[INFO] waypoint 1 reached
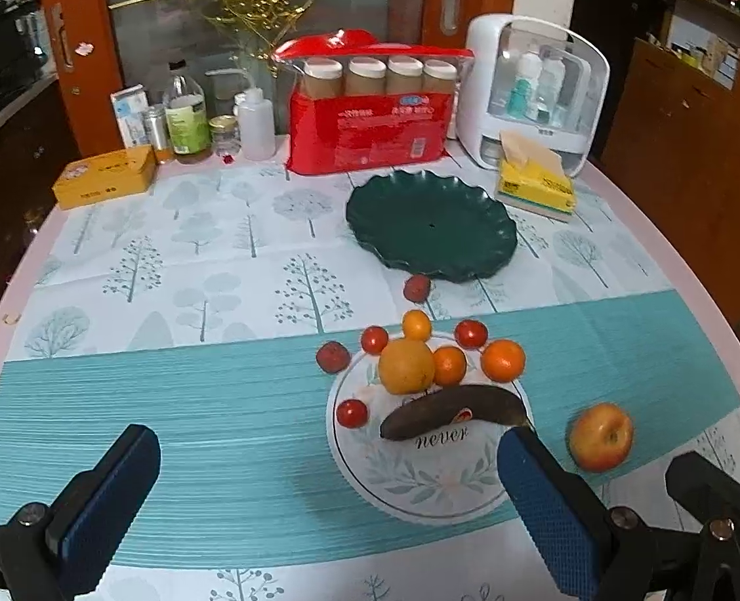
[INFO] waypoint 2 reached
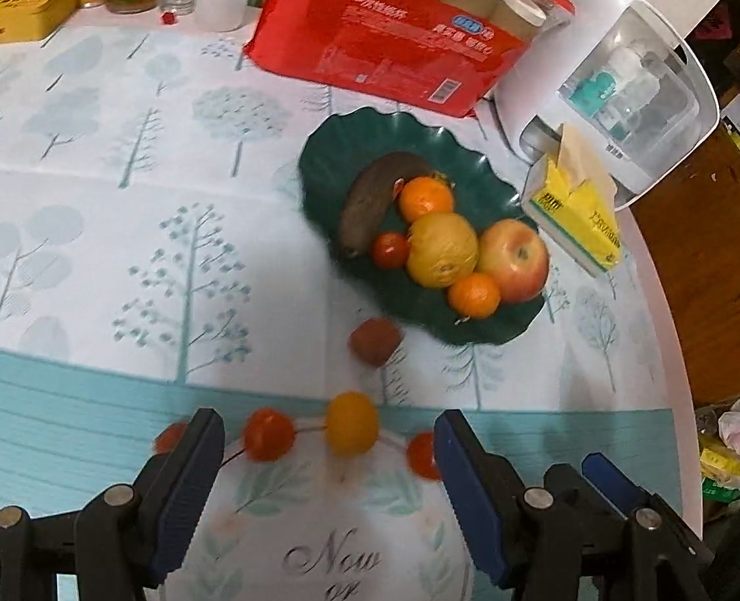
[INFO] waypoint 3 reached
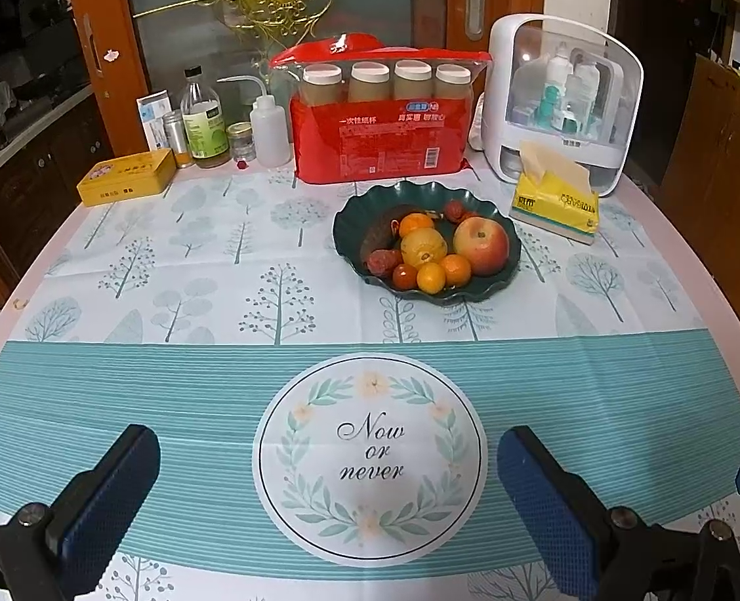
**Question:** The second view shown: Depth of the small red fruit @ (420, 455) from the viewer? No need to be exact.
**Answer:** Its depth is about 23 centimeters.

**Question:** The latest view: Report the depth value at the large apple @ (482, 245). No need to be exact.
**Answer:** Depth: 45 centimeters.

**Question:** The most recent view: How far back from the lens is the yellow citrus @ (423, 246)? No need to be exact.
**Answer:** It's about 45 centimeters away.

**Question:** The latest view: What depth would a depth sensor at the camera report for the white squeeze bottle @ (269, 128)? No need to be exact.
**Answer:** Depth: 64 centimeters.

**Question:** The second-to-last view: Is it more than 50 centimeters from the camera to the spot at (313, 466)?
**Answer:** no

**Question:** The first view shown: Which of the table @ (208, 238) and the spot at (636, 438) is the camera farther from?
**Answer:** The farther one is the table @ (208, 238).

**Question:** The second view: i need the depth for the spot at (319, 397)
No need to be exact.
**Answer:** About 24 centimeters.

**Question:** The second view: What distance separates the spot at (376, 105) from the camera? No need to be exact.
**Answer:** It's about 41 centimeters away.

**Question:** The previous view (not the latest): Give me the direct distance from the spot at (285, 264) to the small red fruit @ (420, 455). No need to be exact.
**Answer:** 15 centimeters or so.

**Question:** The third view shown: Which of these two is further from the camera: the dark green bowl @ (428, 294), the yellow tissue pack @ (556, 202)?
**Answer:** I'd go with the yellow tissue pack.

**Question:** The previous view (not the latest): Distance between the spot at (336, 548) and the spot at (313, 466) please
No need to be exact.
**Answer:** Around 5 centimeters, point to point.

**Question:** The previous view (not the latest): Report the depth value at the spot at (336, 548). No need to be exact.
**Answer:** The camera is 20 centimeters from the spot at (336, 548).

